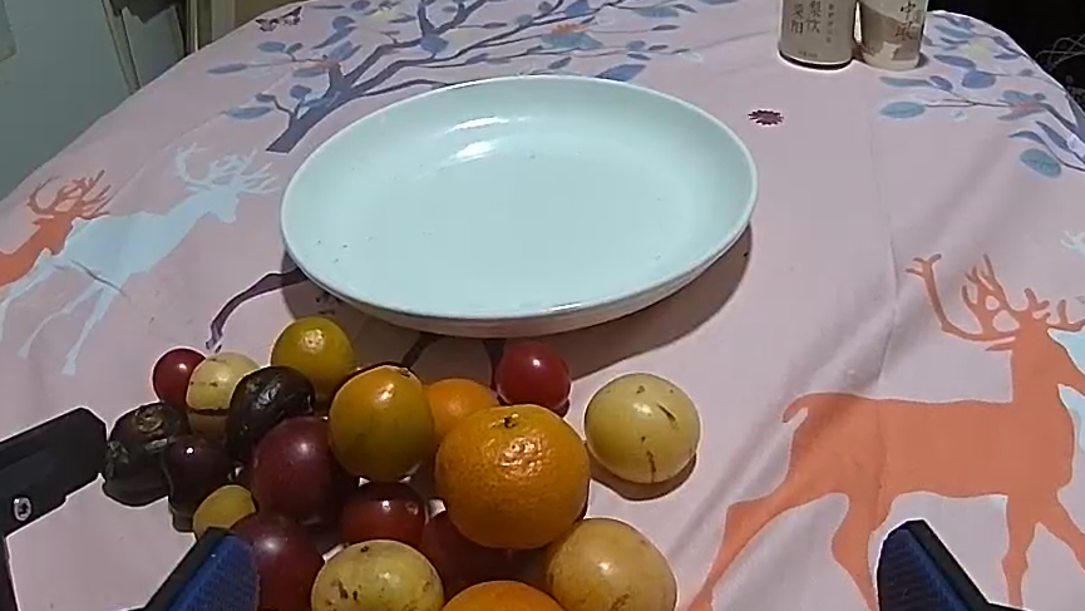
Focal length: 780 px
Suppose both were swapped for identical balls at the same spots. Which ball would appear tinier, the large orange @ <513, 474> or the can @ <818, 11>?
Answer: The can.
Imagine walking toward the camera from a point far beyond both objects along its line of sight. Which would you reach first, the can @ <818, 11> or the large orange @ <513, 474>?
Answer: The can.
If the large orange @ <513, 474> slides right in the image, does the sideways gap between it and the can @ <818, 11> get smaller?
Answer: Yes.
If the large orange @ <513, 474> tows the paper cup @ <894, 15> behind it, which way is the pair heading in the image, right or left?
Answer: Left.
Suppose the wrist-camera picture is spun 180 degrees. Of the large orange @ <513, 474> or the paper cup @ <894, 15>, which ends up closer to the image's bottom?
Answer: The paper cup.
